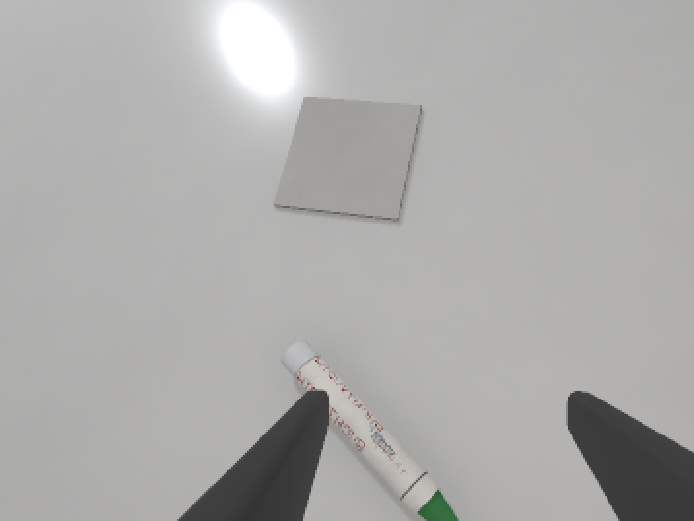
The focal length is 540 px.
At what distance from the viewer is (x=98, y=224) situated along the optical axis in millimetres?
354

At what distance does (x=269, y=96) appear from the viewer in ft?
1.172

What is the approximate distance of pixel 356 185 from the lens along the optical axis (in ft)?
1.037

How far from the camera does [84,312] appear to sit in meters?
0.334

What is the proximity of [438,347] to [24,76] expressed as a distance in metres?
0.357

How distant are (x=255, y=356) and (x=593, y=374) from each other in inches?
6.90

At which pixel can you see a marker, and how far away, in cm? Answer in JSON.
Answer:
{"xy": [376, 442], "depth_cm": 25.1}

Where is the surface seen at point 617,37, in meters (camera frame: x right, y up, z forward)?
(0.163, 0.134, 0.311)

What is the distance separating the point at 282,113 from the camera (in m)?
0.350

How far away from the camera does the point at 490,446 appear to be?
25.3 cm

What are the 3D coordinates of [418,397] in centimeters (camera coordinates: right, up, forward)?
(3.7, -6.9, 26.9)

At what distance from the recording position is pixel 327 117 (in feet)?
1.107

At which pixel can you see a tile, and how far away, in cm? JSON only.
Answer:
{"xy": [348, 158], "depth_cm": 32.4}

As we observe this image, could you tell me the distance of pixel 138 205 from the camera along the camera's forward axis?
352 mm

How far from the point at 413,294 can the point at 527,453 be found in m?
0.097
